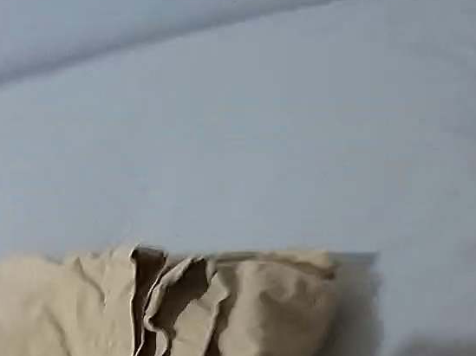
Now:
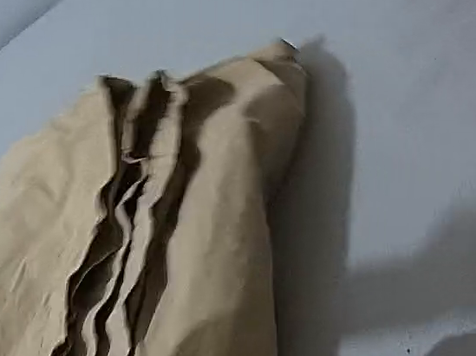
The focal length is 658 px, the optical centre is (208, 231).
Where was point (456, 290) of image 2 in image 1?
out of view
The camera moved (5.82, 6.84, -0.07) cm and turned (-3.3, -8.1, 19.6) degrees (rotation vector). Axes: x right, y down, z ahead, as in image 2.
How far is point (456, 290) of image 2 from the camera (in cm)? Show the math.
Same point in image 1: out of view, so can't triangulate
Depth ≈ 18.2 cm
